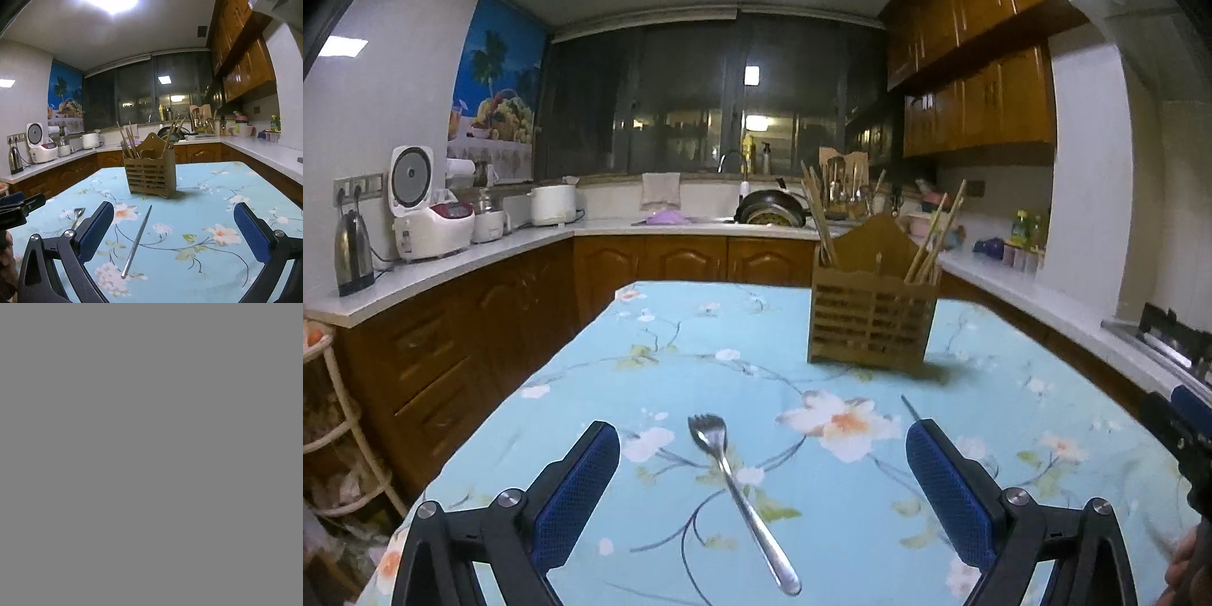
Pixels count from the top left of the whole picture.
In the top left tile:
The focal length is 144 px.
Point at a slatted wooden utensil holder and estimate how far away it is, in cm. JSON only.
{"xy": [152, 175], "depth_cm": 40.1}
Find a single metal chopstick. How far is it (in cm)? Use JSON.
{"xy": [137, 241], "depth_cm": 22.9}
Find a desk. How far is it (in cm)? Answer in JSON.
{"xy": [252, 187], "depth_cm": 39.4}
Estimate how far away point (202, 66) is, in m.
1.985
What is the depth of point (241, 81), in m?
1.259
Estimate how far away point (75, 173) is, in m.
1.157
